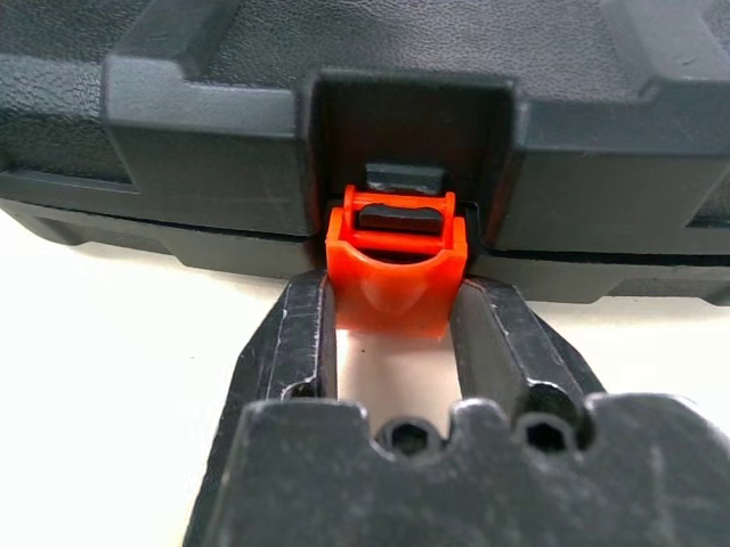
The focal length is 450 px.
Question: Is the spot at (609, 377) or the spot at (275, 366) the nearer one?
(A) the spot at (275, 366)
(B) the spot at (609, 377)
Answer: A

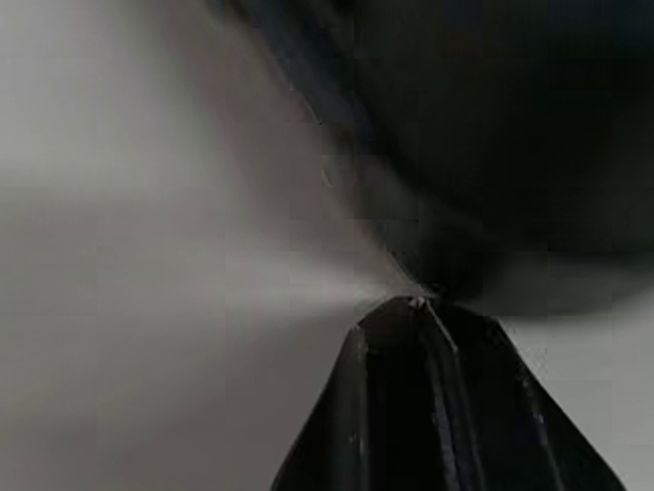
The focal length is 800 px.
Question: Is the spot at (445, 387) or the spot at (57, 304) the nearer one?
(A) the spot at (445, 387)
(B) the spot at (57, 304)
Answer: A

